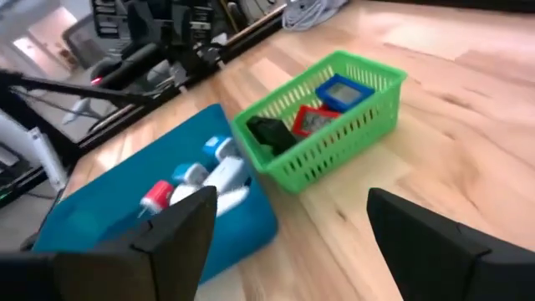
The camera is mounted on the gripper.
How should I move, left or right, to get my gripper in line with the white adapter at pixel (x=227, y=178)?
left
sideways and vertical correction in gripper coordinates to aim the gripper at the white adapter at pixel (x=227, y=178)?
left by 5.5 cm, down by 7.4 cm
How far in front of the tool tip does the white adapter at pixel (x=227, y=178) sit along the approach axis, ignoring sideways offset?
17.0 cm
